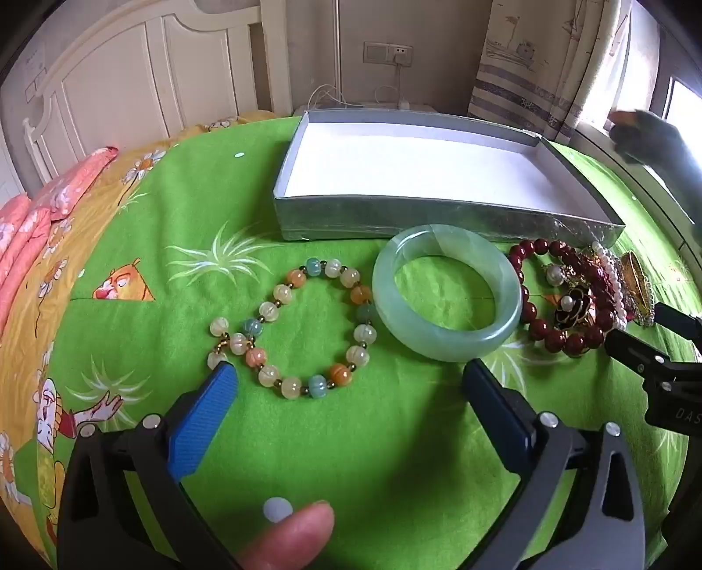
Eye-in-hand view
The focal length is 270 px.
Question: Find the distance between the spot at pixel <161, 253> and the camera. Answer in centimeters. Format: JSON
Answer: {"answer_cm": 15.7}

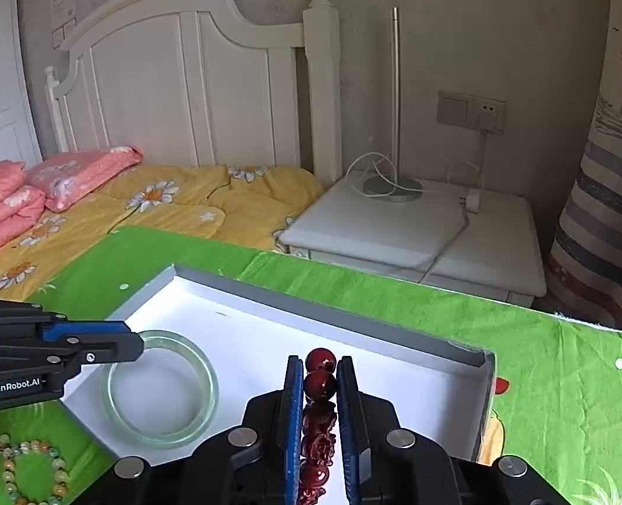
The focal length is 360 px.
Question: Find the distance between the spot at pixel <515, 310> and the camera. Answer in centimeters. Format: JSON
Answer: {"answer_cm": 28.3}

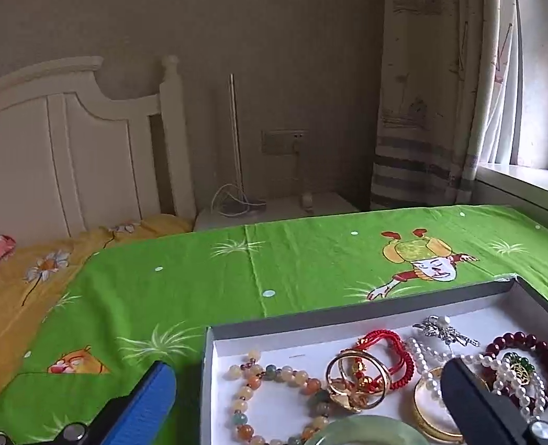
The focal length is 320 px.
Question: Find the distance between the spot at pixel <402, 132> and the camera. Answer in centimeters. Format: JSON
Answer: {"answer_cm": 87.0}

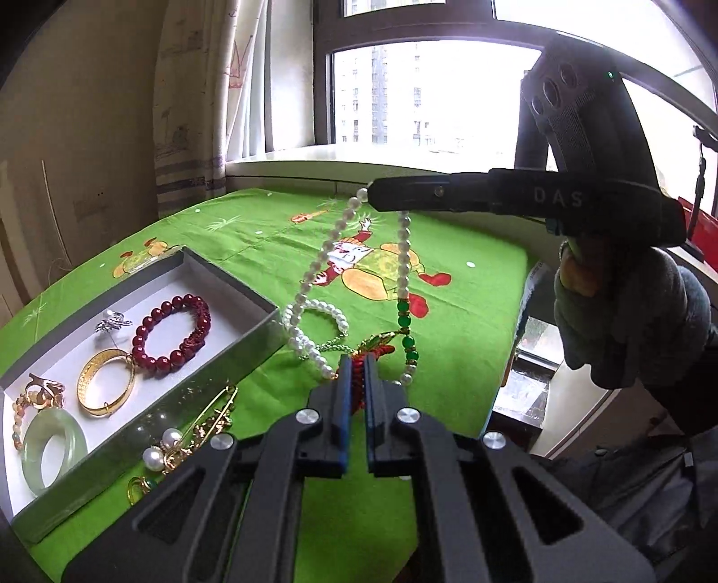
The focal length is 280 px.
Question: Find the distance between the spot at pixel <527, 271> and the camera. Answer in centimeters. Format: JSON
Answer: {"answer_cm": 29.3}

